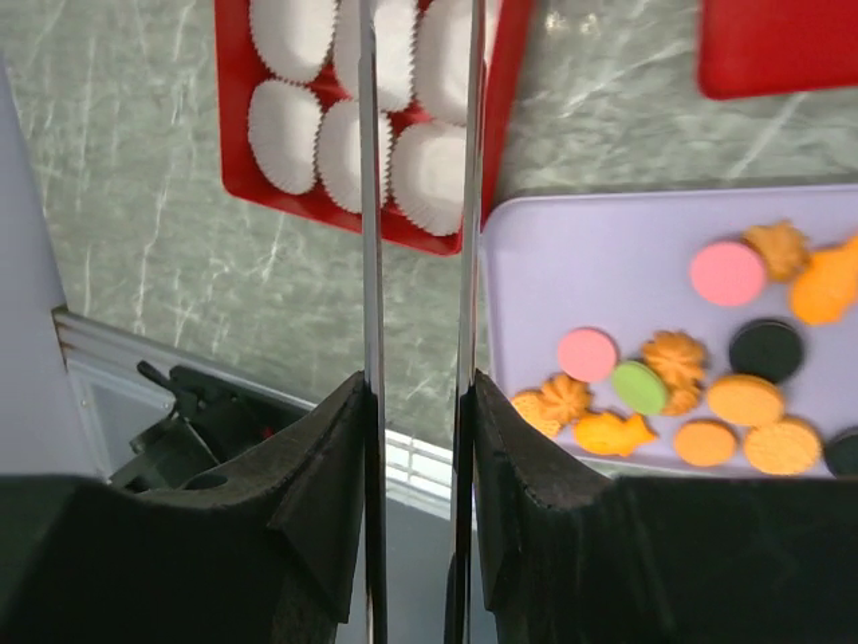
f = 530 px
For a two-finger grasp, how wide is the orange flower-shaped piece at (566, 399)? The orange flower-shaped piece at (566, 399) is approximately 3.9 cm in width.
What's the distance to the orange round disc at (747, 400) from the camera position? In camera coordinates, the orange round disc at (747, 400) has a depth of 36.1 cm.
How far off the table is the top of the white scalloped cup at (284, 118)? The top of the white scalloped cup at (284, 118) is 2.9 cm above the table.
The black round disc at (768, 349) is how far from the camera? Relative to the camera, the black round disc at (768, 349) sits at a depth of 34.8 cm.
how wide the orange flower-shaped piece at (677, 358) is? The real-world width of the orange flower-shaped piece at (677, 358) is close to 4.2 cm.
